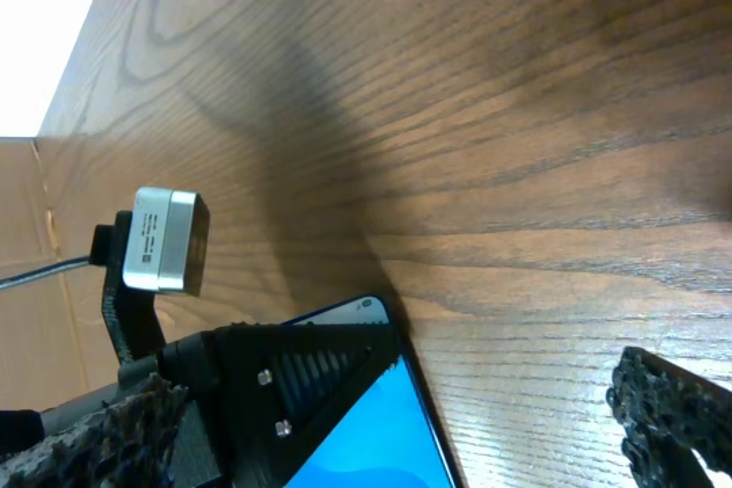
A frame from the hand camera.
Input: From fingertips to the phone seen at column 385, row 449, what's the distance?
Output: My estimate: 12.7 cm.
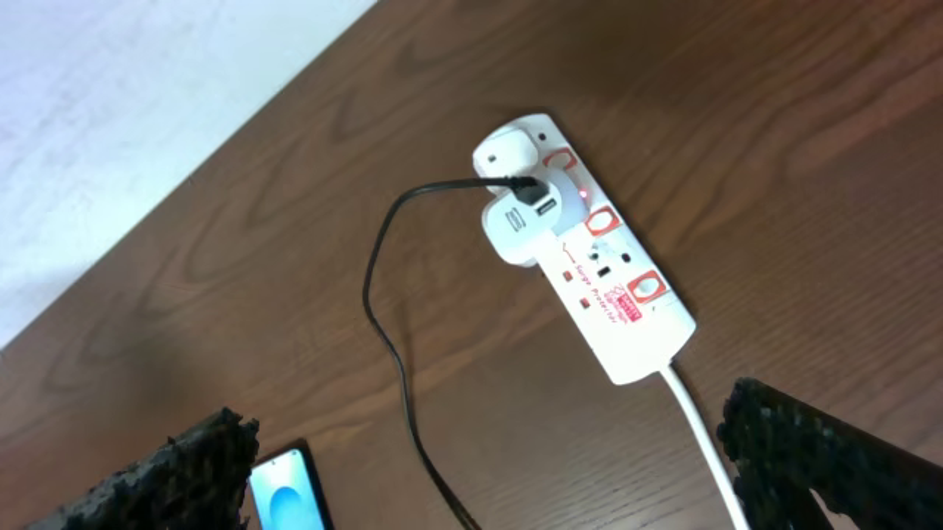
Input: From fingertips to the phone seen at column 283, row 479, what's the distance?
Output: My estimate: 41.4 cm.
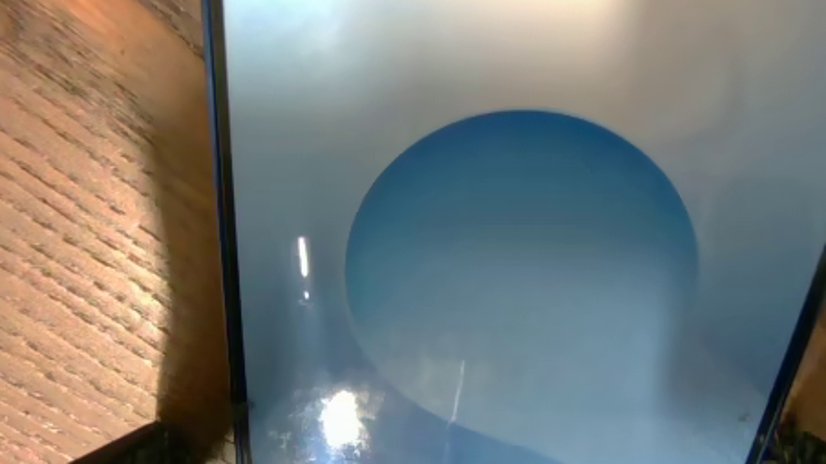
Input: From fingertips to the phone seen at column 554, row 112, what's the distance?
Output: My estimate: 5.7 cm.
